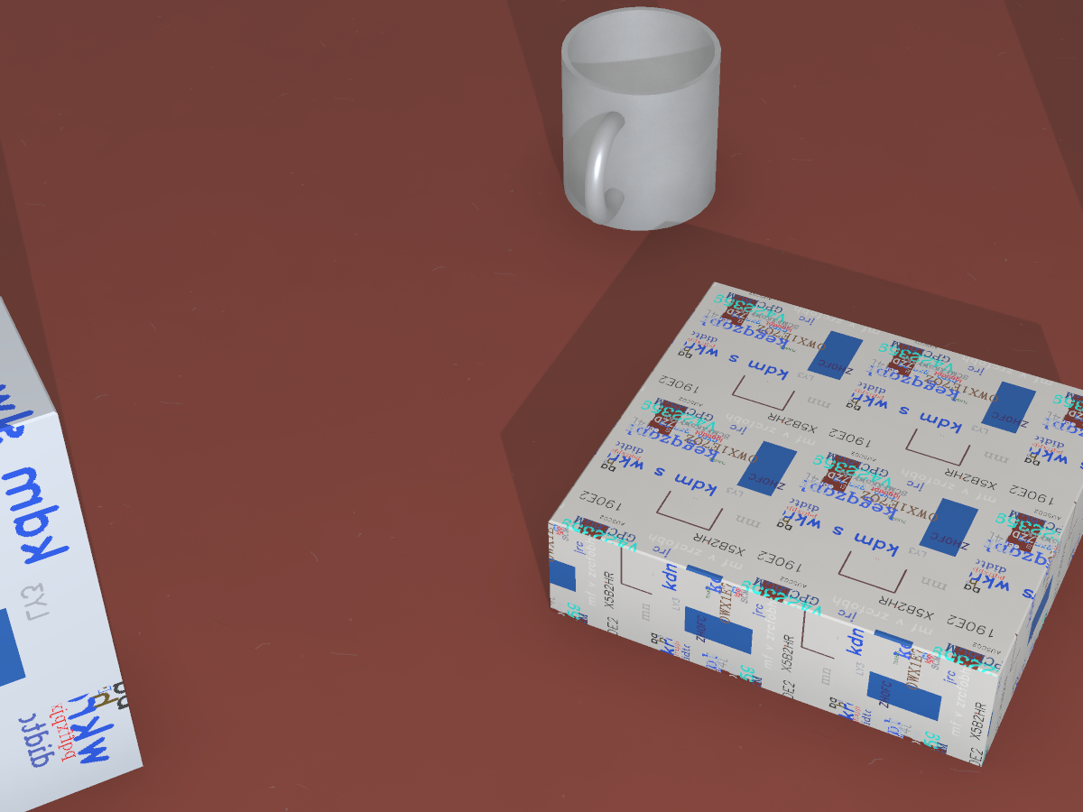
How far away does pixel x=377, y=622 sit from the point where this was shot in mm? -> Close to 896 millimeters.
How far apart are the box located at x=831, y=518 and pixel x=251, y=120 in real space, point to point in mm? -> It comes to 465 millimeters.
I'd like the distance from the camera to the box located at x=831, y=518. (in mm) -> Roughly 858 millimeters.
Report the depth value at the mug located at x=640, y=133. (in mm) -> The camera is 1048 millimeters from the mug located at x=640, y=133.
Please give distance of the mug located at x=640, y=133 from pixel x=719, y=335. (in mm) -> Looks like 151 millimeters.
